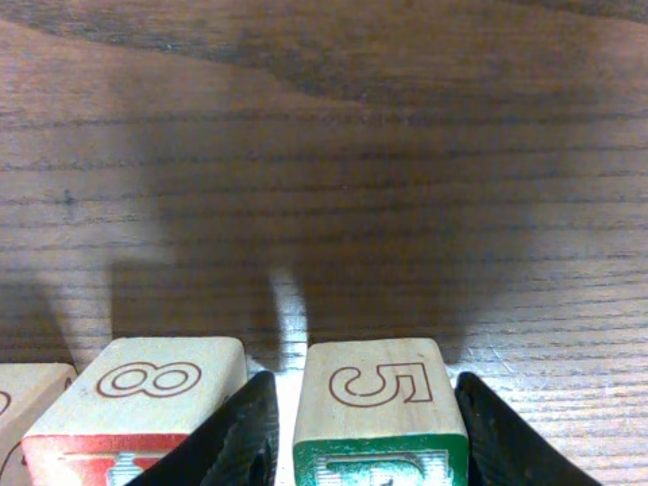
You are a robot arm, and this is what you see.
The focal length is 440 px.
How far away from the viewer does the surface at <236, 258> sit, in centimeters?
Answer: The surface at <236, 258> has a depth from the camera of 9.5 cm.
What depth does the camera see the surface at <299, 178> at, in centimeters?
Answer: From where the picture was taken, the surface at <299, 178> is about 8.9 cm away.
How far apart are the surface at <312, 227> and the surface at <421, 220> in real space, point to point, in centimeters?
Answer: The direct distance between the surface at <312, 227> and the surface at <421, 220> works out to 2.3 cm.
